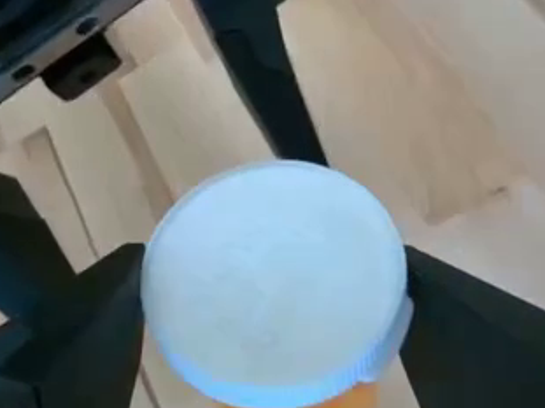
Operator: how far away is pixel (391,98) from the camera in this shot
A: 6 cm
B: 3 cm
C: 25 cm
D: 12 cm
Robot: C
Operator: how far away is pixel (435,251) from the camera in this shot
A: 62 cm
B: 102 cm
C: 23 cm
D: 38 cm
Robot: C
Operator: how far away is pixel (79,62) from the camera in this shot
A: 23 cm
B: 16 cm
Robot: B
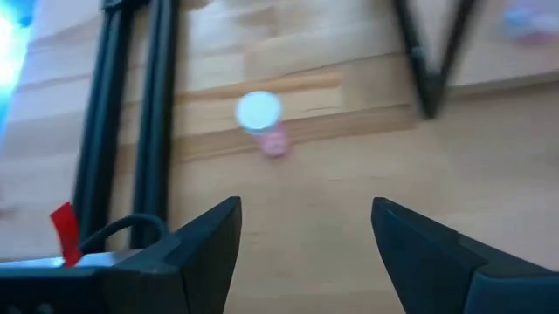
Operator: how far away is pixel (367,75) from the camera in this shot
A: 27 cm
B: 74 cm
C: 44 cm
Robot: A
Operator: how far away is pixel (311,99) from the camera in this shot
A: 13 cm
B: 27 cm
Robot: B
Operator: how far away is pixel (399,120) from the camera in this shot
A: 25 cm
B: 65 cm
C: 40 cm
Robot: A
